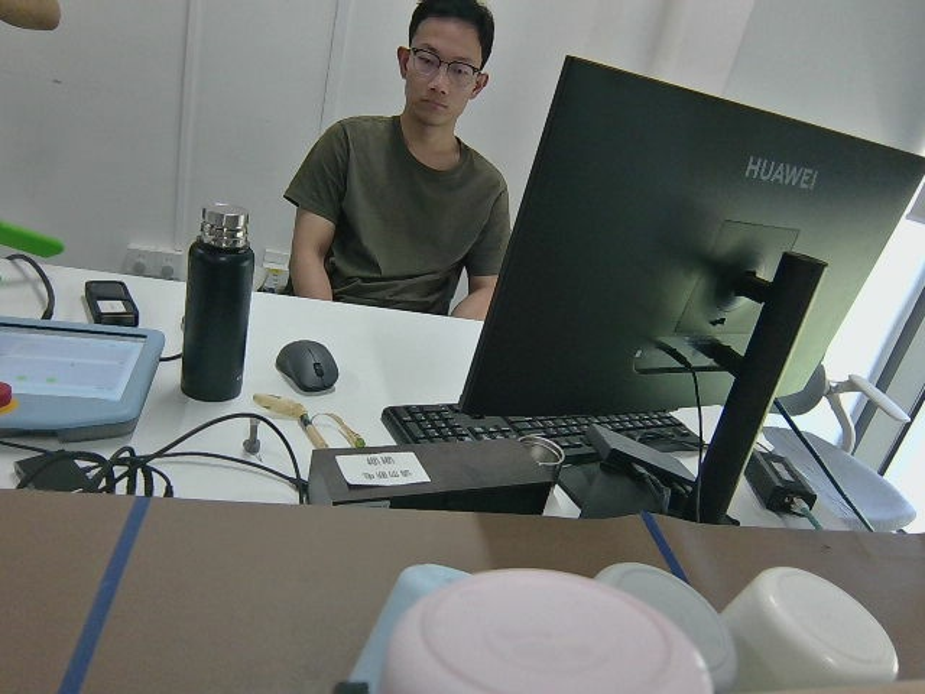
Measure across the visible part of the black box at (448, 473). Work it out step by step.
Physical span ≈ 23.8 cm
Opposite edges: (311, 467), (552, 478)
Apparent span = sqrt((552 - 311)^2 + (478 - 467)^2) = 241 px
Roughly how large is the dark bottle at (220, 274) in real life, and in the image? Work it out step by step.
Physical span ≈ 23.1 cm
Opposite edges: (211, 401), (225, 205)
Apparent span = sqrt((225 - 211)^2 + (401 - 205)^2) = 196 px
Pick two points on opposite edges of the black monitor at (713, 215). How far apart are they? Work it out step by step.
Physical span ≈ 30.9 cm
Opposite edges: (656, 408), (746, 108)
Apparent span = sqrt((746 - 656)^2 + (408 - 108)^2) = 313 px
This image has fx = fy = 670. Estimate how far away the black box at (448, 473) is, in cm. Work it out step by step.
Distance = focal length * physical span / apparent span = 670 * 23.8 / 241 = 66.2 cm
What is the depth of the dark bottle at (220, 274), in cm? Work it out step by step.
Distance = focal length * physical span / apparent span = 670 * 23.1 / 196 = 79.0 cm
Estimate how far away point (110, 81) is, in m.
2.011
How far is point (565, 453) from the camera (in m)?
0.829
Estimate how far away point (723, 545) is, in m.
0.568
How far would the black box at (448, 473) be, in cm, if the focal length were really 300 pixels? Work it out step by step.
Distance = focal length * physical span / apparent span = 300 * 23.8 / 241 = 29.6 cm
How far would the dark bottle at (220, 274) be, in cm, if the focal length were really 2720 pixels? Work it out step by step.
Distance = focal length * physical span / apparent span = 2720 * 23.1 / 196 = 320.6 cm
